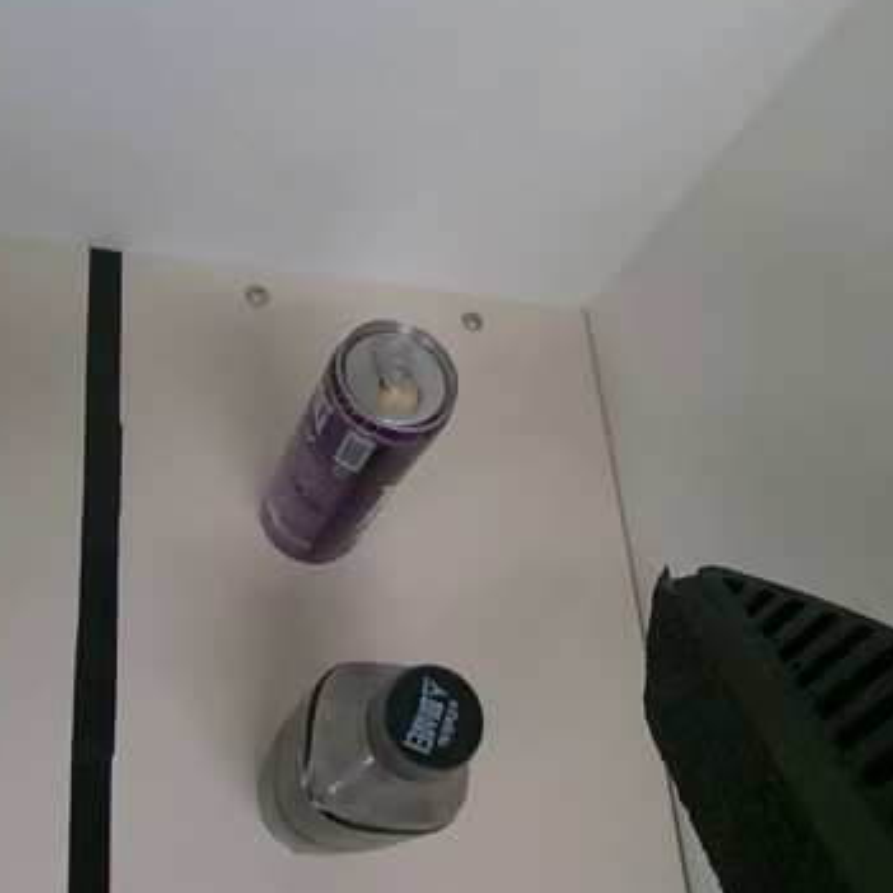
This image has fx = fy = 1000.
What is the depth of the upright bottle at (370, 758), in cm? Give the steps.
Actual size ≈ 7.5 cm
Opposite edges: (370, 662), (370, 848)
Size in pixels = 848 - 662 = 186 px
Depth = focal length · actual size / size in pixels = 1000 · 7.5 / 186 = 40.3 cm
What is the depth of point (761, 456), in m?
0.51
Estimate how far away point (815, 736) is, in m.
0.08
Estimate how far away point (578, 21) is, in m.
0.47
